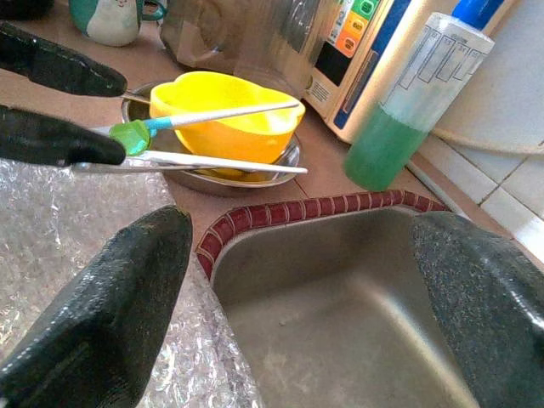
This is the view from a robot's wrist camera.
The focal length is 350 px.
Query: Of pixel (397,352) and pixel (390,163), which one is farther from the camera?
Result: Pixel (397,352).
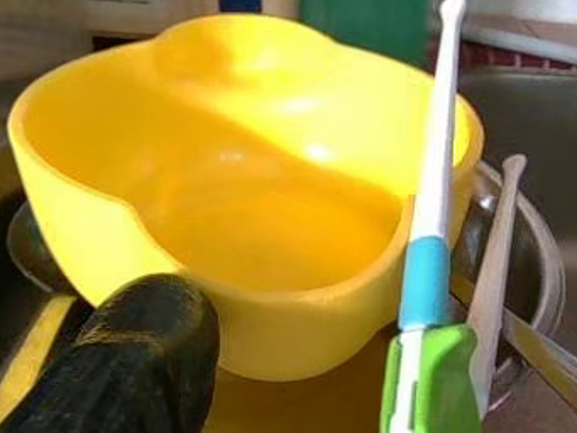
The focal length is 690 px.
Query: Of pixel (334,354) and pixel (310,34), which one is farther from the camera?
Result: Pixel (310,34).
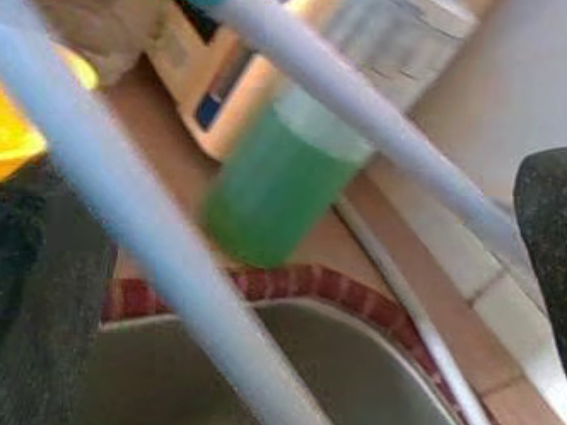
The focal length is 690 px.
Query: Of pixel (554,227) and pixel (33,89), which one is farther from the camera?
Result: Pixel (554,227).
